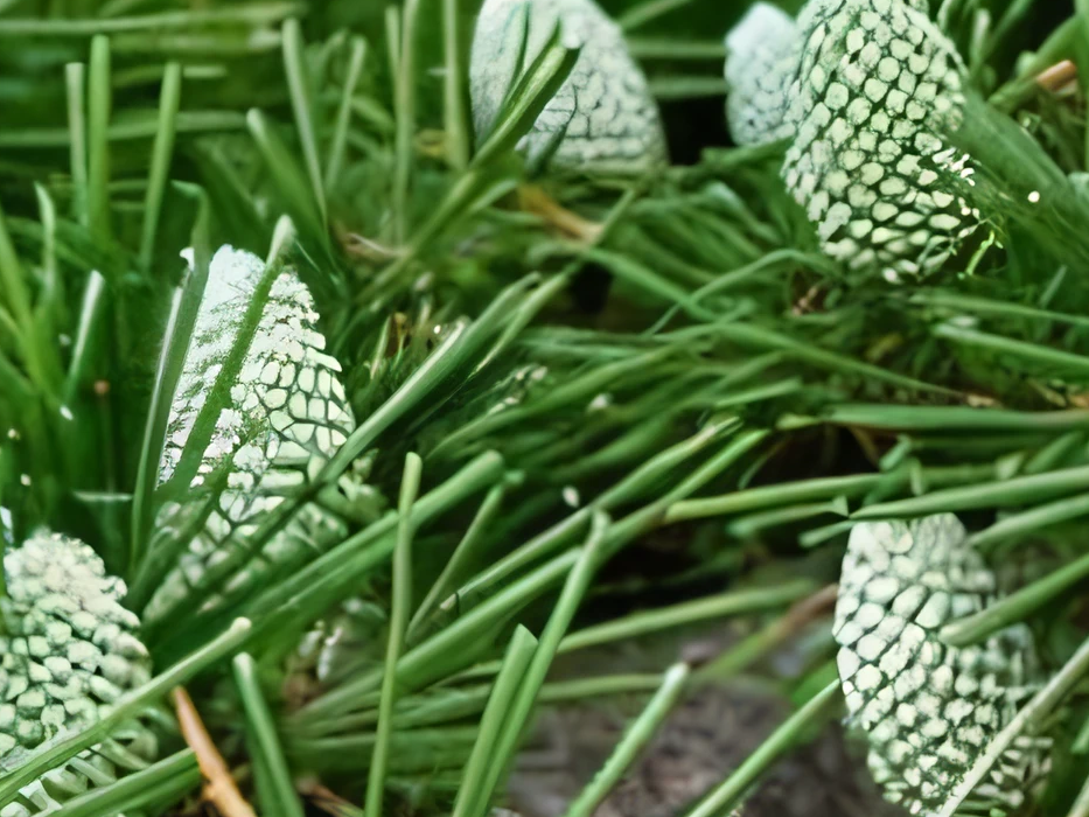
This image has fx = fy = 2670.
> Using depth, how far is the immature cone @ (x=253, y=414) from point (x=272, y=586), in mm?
roughly 23 mm
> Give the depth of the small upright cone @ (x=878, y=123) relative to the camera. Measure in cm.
36.8 cm from the camera.
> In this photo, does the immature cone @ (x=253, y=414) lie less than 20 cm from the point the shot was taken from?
no
